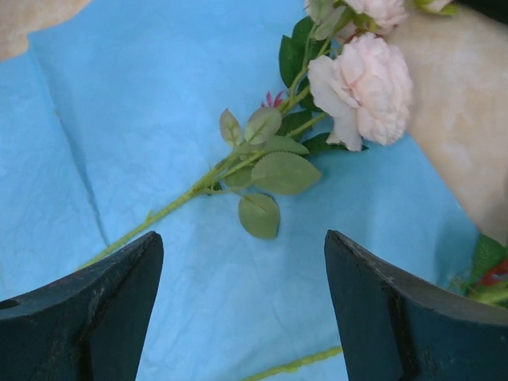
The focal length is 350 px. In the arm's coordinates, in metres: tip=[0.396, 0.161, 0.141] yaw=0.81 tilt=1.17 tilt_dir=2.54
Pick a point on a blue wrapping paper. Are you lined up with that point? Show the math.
Blue wrapping paper: at (73, 140)
Where the gripper would land if it went straight down: (303, 259)
Offset right in the image ≈ -0.235 m
Offset up in the image ≈ 0.126 m
Image right, in the arm's axes = (cos(yaw), sin(yaw)) = (cos(0.81), sin(0.81)) = (0.689, 0.724)
Image up, in the arm's axes = (-sin(yaw), cos(yaw)) = (-0.724, 0.689)
Move = offset right × image right + offset up × image up = -0.235 × (0.689, 0.724) + 0.126 × (-0.724, 0.689) = (-0.253, -0.083) m
Target = tip + move = (0.396, 0.161) + (-0.253, -0.083) = (0.143, 0.078) m
Length of the move = √((-0.253)² + (-0.083)²) = 0.266 m
Lined up (within 0.02 m)? 0.266 ≥ 0.02, so no
